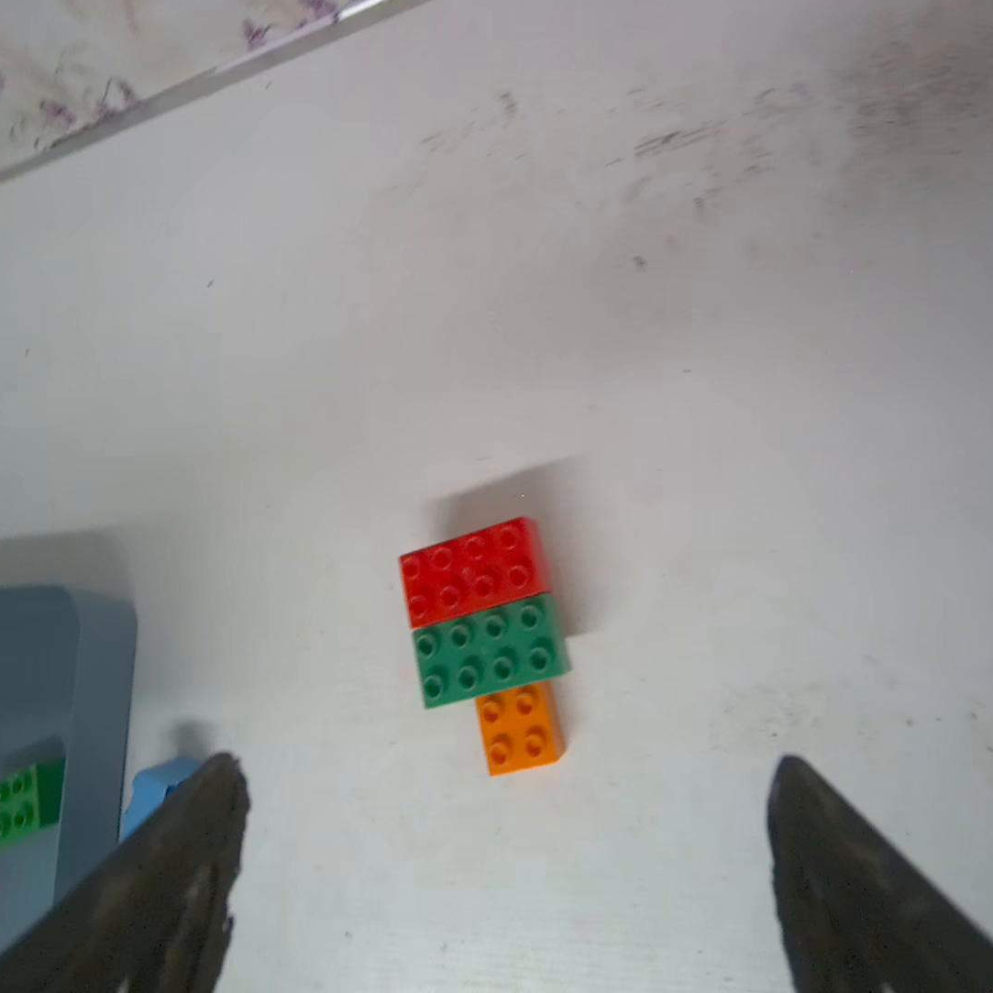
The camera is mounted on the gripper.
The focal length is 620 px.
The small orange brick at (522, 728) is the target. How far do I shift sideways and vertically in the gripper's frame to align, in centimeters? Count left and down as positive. [-1.2, 13.8]
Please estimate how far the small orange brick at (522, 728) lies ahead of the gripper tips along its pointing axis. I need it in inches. 5.0
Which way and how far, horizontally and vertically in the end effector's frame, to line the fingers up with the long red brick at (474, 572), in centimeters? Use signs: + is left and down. [0.9, 8.3]
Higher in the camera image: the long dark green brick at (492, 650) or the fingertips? The long dark green brick at (492, 650)
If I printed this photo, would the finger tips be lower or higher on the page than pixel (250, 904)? Higher
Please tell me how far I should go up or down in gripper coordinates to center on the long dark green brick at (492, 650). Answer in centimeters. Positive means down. 10.4
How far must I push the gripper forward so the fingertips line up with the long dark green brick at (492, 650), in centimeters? 13.4
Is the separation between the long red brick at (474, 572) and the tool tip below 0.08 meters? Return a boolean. False
